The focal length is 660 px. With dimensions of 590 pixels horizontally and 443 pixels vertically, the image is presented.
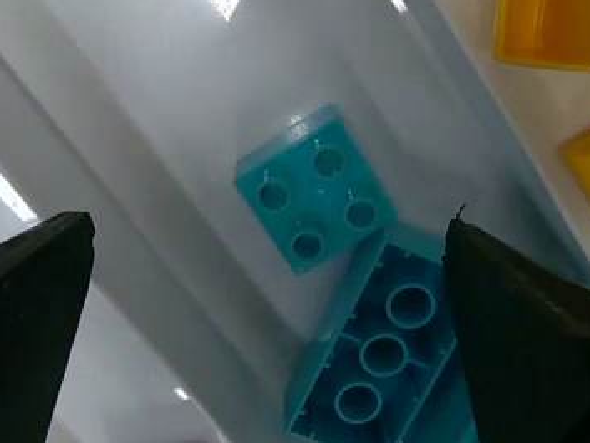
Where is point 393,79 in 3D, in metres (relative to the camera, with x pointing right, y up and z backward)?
(0.027, 0.039, -0.178)

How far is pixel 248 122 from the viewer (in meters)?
0.181

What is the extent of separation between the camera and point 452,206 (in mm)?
191

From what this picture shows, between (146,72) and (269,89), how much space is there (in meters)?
0.034

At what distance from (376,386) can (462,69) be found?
8.9cm

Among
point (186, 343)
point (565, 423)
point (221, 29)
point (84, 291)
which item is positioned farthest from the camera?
point (186, 343)

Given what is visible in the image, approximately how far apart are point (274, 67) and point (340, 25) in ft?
0.068

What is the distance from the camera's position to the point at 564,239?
0.591 feet

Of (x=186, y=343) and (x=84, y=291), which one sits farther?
(x=186, y=343)

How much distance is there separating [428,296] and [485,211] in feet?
0.112

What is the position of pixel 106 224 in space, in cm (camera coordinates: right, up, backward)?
(-5.3, -0.1, -18.4)

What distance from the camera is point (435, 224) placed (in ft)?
0.632

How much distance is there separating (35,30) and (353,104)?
88 mm

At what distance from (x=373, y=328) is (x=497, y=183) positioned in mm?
55

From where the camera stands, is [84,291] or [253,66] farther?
[253,66]

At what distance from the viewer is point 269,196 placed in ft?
0.548

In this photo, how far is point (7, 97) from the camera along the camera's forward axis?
0.170 m

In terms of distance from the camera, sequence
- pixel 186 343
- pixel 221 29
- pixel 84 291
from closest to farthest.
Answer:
pixel 84 291 < pixel 221 29 < pixel 186 343

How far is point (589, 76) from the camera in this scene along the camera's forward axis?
17.7cm

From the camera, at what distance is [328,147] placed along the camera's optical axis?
16.0 cm

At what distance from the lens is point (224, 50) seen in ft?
0.572

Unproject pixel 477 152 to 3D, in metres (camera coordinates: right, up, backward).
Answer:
(0.051, 0.020, -0.185)
